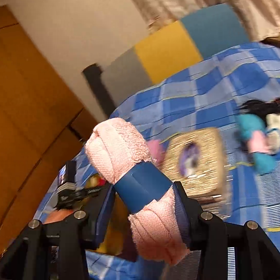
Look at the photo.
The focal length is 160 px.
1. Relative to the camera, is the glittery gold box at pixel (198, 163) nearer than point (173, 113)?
yes
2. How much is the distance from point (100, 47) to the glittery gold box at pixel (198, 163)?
~139.3 cm
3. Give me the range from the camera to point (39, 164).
~104.9 cm
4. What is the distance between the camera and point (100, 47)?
~123.1 cm
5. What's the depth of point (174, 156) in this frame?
~29.6 cm
